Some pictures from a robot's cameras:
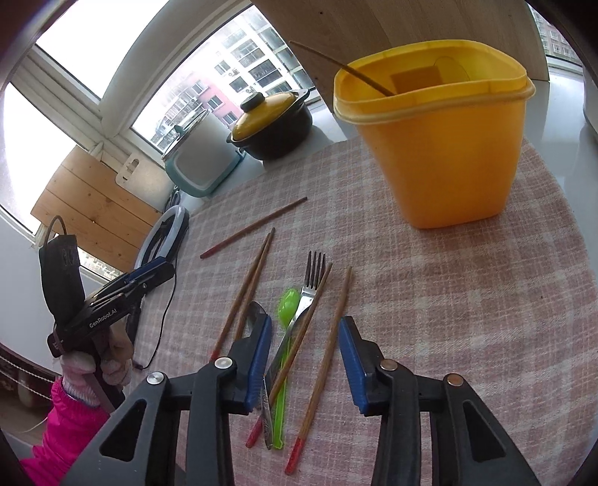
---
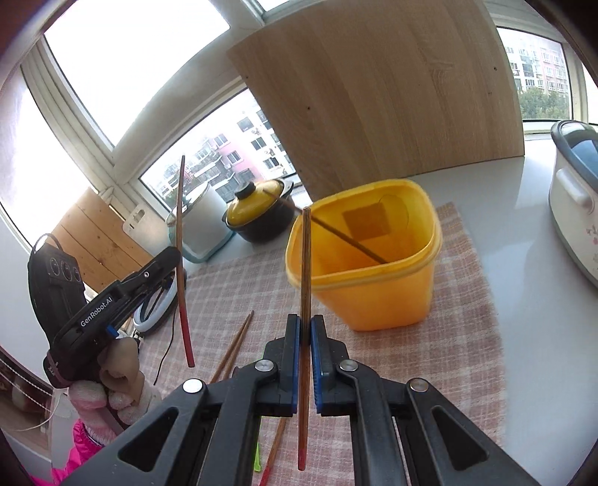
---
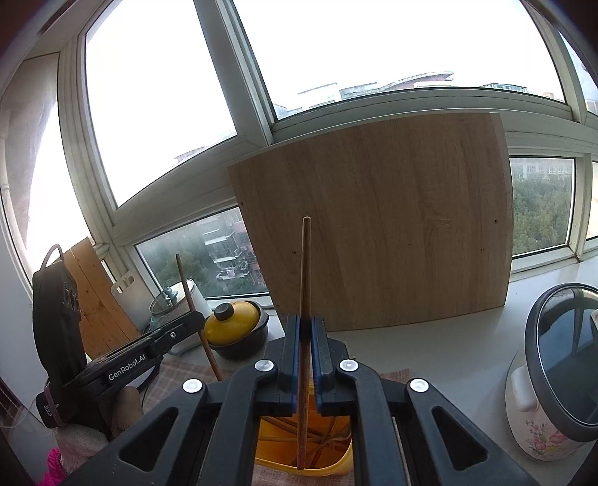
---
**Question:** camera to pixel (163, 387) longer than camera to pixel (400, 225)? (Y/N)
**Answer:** Y

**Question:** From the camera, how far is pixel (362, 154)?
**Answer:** 33.4 cm

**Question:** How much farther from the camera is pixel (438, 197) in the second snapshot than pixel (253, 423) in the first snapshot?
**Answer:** 15.3 cm

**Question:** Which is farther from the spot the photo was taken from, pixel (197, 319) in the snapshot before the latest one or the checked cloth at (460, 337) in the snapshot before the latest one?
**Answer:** pixel (197, 319) in the snapshot before the latest one

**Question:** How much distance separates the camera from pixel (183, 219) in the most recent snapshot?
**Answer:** 54.4 cm

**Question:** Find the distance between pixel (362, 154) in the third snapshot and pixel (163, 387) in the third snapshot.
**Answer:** 68.5 cm

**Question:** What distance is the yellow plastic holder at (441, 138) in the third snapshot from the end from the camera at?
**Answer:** 9.6 cm

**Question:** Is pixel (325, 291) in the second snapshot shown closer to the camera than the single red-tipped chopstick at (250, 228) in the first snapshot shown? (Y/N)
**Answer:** Y

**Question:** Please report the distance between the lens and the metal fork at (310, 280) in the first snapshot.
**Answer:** 23.6 cm

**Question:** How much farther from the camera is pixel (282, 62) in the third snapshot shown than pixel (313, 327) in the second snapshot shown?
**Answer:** 23.3 cm

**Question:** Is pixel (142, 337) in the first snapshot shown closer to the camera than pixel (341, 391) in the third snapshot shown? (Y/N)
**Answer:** N

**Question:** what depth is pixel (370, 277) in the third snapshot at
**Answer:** 42.3 cm

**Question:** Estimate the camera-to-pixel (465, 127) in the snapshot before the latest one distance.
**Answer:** 30.5 cm

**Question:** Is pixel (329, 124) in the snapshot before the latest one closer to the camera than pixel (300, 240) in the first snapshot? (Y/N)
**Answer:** N

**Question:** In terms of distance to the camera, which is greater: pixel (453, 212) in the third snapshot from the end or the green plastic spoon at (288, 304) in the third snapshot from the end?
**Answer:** the green plastic spoon at (288, 304) in the third snapshot from the end

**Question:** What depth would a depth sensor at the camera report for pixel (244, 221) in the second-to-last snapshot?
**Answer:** 45.3 cm

